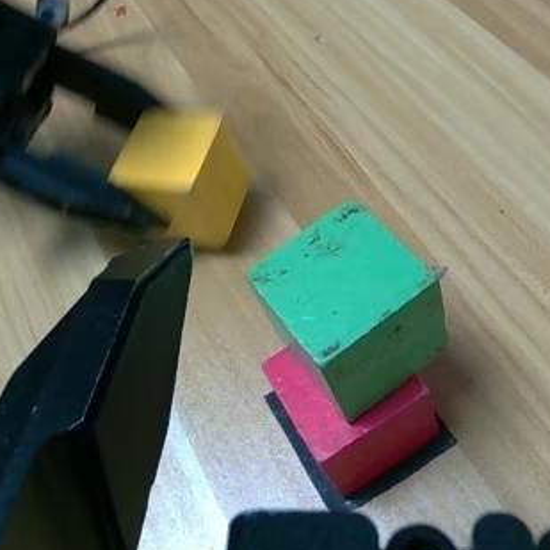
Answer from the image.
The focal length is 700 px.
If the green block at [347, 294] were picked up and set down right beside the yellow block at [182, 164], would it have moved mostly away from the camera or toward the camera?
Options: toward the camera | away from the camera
away from the camera
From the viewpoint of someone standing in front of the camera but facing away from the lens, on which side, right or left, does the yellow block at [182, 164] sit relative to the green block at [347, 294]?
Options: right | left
left
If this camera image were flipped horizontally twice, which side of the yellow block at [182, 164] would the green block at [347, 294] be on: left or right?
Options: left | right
right
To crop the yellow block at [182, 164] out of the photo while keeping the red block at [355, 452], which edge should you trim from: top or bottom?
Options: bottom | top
top
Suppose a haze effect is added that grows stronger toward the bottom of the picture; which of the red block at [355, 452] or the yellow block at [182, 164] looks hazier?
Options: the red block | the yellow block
the red block
